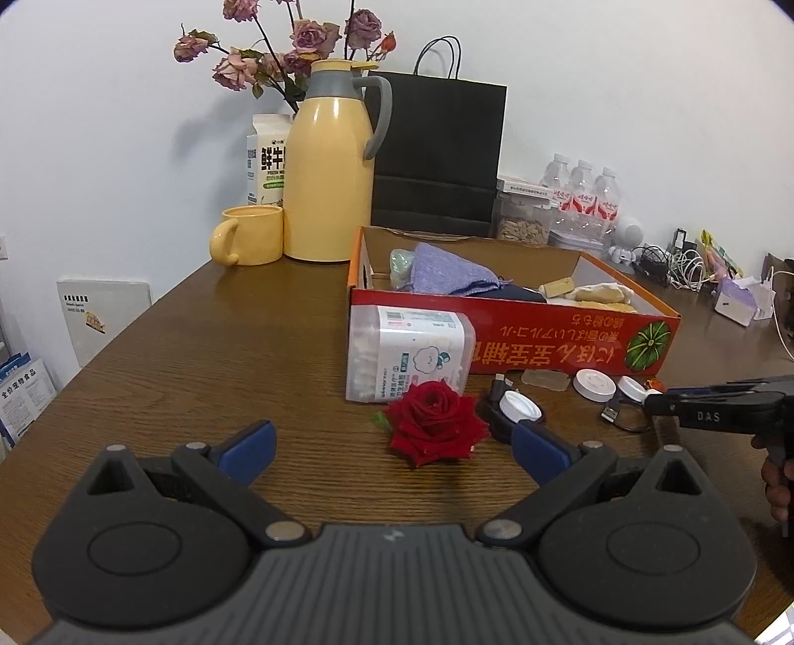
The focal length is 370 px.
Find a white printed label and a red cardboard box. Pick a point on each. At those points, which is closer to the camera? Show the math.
White printed label: at (420, 343), depth ≈ 23.5 cm
Red cardboard box: at (516, 334), depth ≈ 28.5 cm
Depths: 23.5 < 28.5
Closer to the camera: white printed label
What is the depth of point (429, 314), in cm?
25.2
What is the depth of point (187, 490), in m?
0.077
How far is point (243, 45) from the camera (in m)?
0.570
